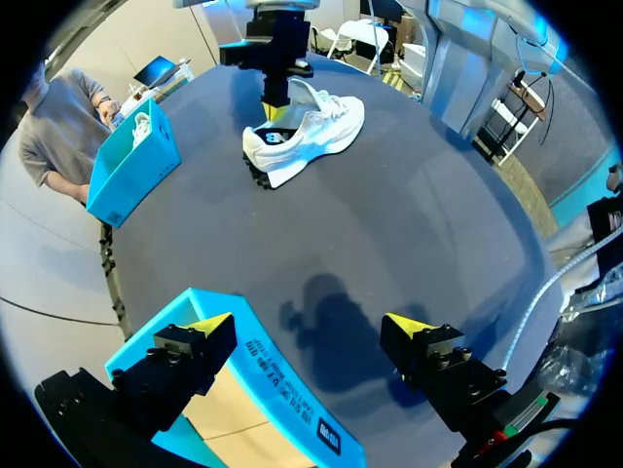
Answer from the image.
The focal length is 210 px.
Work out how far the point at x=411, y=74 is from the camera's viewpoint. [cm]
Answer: Somewhere near 141.6 cm.
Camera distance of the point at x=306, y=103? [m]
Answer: Depth: 0.334 m.
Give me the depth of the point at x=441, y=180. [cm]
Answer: 35.6 cm or so.
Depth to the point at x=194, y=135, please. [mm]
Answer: 492 mm from the camera.
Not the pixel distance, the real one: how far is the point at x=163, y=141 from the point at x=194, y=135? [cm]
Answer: Estimated: 13.4 cm.
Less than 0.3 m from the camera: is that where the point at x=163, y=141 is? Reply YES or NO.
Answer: NO
